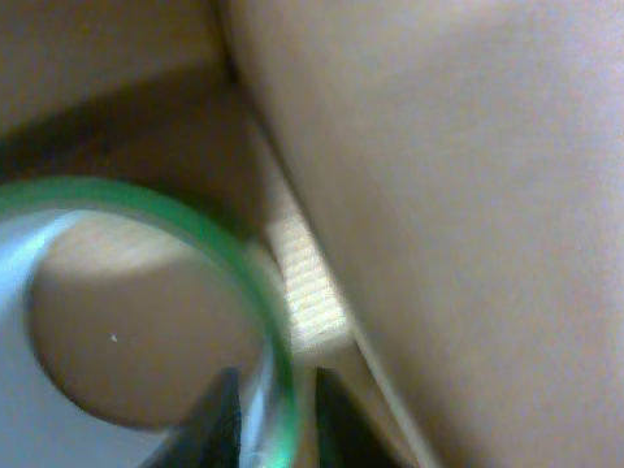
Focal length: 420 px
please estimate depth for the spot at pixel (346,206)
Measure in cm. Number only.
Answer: 13.3
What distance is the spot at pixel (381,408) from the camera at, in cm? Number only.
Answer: 14.4
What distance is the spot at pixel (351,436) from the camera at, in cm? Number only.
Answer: 6.4
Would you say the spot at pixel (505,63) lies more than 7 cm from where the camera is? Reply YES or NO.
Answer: YES
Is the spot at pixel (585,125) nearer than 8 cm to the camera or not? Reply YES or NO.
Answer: NO
